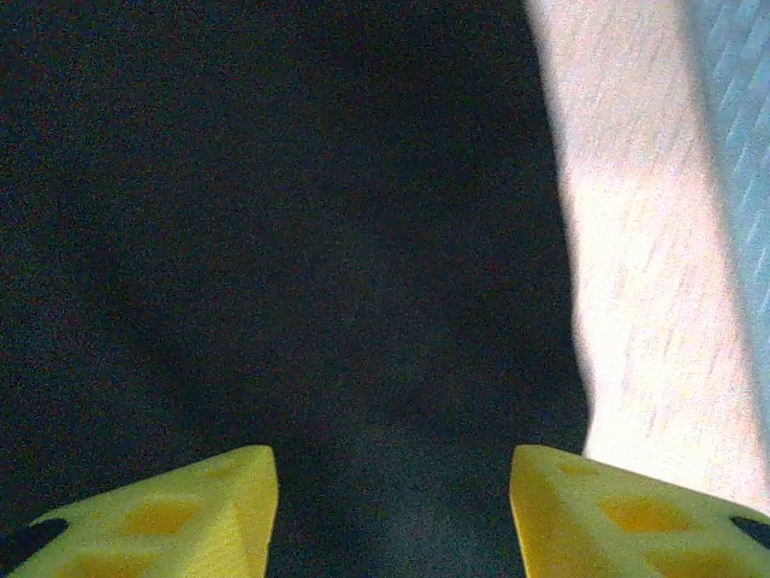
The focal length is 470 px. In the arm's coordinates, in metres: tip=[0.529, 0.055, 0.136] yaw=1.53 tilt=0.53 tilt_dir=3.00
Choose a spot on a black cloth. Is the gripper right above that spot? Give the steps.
Black cloth: pixel (284, 231)
Spot straight below the gripper: (376, 390)
Gap right in the picture ≈ -0.041 m
Gap up in the picture ≈ 0.070 m
Picture right, in the arm's axes = (cos(yaw), sin(yaw)) = (cos(1.53), sin(1.53)) = (0.041, 0.999)
Picture up, in the arm's axes = (-sin(yaw), cos(yaw)) = (-0.999, 0.041)
Move = gap right * picture right + gap up * picture up = -0.041 * (0.041, 0.999) + 0.070 * (-0.999, 0.041) = (-0.072, -0.038) m
Target = tip + move = (0.529, 0.055) + (-0.072, -0.038) = (0.457, 0.017) m
Distance to move = sqrt((-0.072)^2 + (-0.038)^2) = 0.081 m
Lined up (within 0.02 m)? 0.081 >= 0.02, so no
